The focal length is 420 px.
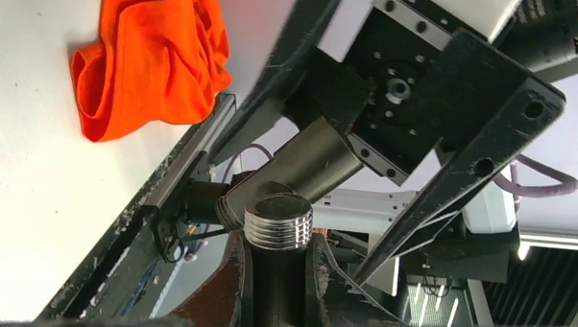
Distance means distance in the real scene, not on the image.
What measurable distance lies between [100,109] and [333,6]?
0.833ft

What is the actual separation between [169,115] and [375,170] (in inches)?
12.48

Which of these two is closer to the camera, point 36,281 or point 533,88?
point 533,88

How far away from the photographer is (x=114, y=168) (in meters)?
0.43

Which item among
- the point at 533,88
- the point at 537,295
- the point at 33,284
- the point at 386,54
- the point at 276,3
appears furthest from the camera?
the point at 537,295

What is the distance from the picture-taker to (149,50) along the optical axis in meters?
0.45

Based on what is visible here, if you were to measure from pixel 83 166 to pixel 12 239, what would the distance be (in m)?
0.10

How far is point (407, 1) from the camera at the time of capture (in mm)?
214

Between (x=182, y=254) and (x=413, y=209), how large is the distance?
480mm

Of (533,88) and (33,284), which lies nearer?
(533,88)

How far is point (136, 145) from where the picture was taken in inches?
18.79

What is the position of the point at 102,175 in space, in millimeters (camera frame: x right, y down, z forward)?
(-187, 13, 413)

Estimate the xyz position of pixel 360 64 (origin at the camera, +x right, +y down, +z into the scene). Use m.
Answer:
(0.041, -0.056, 0.241)

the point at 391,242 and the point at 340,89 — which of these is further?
the point at 340,89

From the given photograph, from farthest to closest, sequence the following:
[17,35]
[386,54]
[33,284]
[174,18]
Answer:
[174,18] → [33,284] → [17,35] → [386,54]

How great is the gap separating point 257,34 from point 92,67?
0.45m

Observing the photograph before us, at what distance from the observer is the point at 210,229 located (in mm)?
711

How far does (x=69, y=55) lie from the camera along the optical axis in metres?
0.36

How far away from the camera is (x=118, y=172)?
1.452 feet

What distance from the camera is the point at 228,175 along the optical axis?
817mm

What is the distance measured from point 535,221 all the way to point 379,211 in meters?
0.57

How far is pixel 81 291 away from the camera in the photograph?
1.308 ft

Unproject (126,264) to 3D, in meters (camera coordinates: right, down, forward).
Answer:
(-0.183, 0.114, 0.460)
